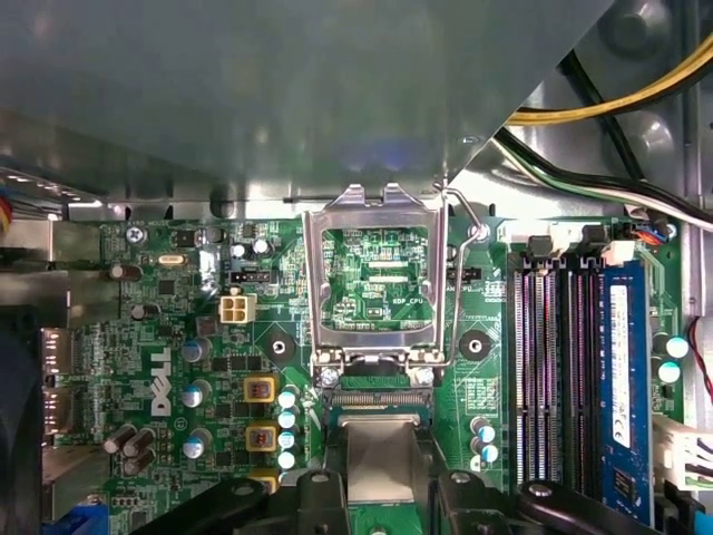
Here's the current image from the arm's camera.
Q1. Give me the range from the camera to the small silver-grey square cpu at <379, 463>. I need it in centimeters. A rough figure will do. Say it as you would aloud.
A1. Sixteen centimetres

Q2. From where this photo was taken, how far away is the green motherboard at <157, 307>? I need it in centimeters. A rough figure will do. Say it as you would aloud.
A2. Seventeen centimetres

Q3. Does the spot at <223, 386> or the spot at <273, 67> sit farther from the camera?
A3. The spot at <223, 386>

Q4. What's the distance to the spot at <184, 428> from the camera position? I need it in centimeters. A rough figure will do. Say it as you would aloud.
A4. Seventeen centimetres

Q5. i need the depth for the spot at <183, 136>
I need it in centimeters. A rough figure will do. Say it as you would aloud.
A5. Ten centimetres

Q6. please estimate depth for the spot at <497, 283>
I need it in centimeters. A rough figure will do. Say it as you would aloud.
A6. Seventeen centimetres

